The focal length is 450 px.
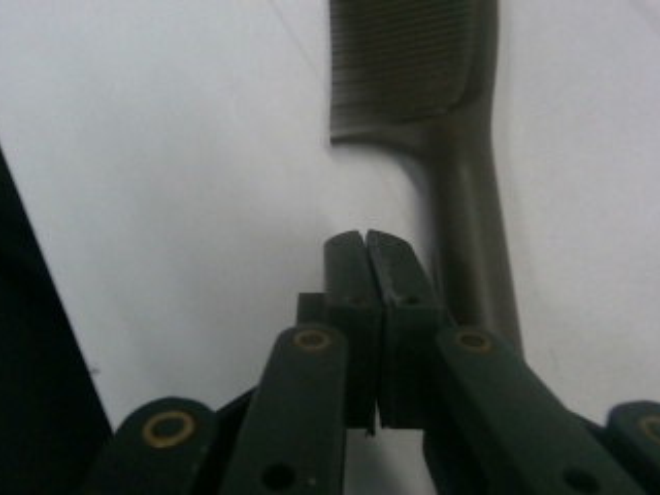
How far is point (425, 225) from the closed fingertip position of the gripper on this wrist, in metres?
0.032

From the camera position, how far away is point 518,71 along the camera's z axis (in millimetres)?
136

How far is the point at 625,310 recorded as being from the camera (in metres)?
0.122

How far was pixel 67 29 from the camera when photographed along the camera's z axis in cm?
16.0

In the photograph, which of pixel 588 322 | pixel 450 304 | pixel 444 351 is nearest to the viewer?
pixel 444 351

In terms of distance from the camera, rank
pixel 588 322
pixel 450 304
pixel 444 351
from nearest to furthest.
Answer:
pixel 444 351, pixel 450 304, pixel 588 322

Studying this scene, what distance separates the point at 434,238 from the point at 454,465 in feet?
0.188

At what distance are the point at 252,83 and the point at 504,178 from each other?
0.085m

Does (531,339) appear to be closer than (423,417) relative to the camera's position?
No

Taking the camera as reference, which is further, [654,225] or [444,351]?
[654,225]

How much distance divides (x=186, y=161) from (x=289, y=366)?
102 millimetres

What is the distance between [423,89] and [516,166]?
3.5 cm

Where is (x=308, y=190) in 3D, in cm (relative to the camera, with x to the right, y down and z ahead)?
(-0.7, -1.8, 13.9)

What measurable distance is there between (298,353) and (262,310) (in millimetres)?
69

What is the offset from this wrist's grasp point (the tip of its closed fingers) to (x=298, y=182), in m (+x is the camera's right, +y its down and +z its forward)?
(-0.017, -0.027, 0.027)

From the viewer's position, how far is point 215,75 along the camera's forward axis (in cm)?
14.9

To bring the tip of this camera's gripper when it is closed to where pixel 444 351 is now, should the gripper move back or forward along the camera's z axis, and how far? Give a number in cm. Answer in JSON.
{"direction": "back", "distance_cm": 4.3}

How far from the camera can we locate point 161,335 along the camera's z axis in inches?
5.44

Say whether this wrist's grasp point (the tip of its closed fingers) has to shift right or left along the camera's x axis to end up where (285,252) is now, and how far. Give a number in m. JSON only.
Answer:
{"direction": "left", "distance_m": 0.021}

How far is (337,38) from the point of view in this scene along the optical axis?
144mm

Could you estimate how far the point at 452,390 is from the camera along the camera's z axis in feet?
0.209

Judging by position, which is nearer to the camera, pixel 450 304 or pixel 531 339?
pixel 450 304

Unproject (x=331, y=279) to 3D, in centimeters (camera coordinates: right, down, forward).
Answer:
(0.0, 0.6, 8.6)

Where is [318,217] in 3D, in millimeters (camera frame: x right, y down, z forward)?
(-4, -9, 137)

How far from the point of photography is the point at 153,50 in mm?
154

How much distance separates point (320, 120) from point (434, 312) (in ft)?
0.281

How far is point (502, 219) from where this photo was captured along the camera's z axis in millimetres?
123
